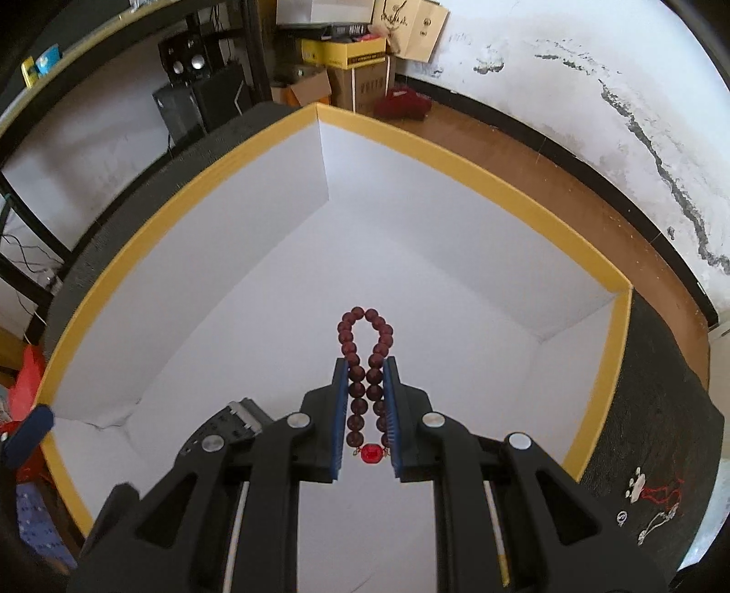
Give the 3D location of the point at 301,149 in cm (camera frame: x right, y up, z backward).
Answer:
(-4.9, 11.2, -18.4)

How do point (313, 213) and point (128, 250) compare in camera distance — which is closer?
point (128, 250)

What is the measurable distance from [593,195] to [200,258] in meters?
1.558

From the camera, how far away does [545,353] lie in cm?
18.3

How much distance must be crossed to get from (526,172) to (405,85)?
828mm

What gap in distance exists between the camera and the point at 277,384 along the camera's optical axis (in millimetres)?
188

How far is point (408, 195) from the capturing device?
0.185 metres

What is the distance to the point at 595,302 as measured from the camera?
129 mm

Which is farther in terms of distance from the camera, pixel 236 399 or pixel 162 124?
pixel 162 124

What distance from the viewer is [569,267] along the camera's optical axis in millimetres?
132

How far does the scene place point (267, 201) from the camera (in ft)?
0.630

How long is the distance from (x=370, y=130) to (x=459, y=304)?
0.145m

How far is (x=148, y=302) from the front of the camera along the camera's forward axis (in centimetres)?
14.4

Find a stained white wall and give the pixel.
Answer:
[593, 59]

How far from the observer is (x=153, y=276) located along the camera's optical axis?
13.9cm

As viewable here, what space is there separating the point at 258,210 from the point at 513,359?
0.742ft

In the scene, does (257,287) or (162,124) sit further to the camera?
(162,124)

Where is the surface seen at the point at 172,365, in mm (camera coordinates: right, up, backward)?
(-163, -56, -188)
